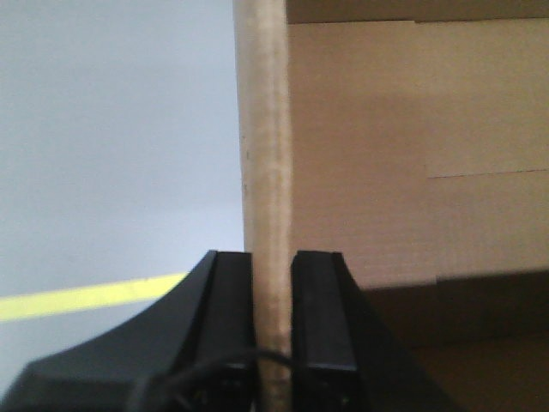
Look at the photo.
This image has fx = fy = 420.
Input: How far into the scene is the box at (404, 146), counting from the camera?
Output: Approximately 13.0 in.
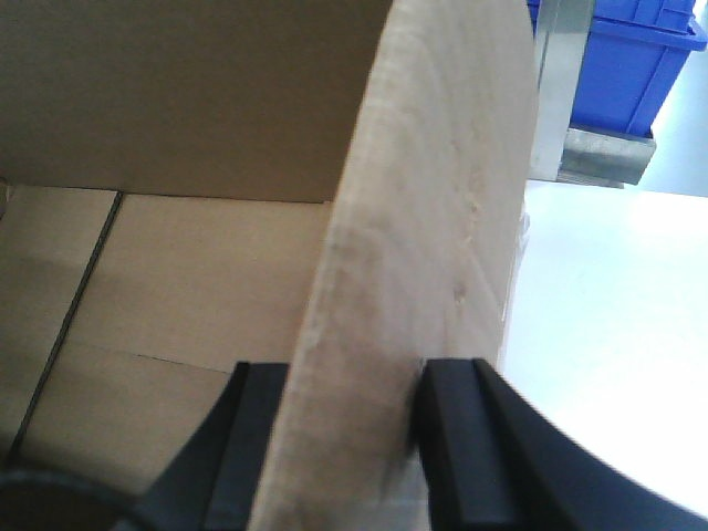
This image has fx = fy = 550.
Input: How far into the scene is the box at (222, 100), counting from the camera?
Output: Approximately 9.6 in.
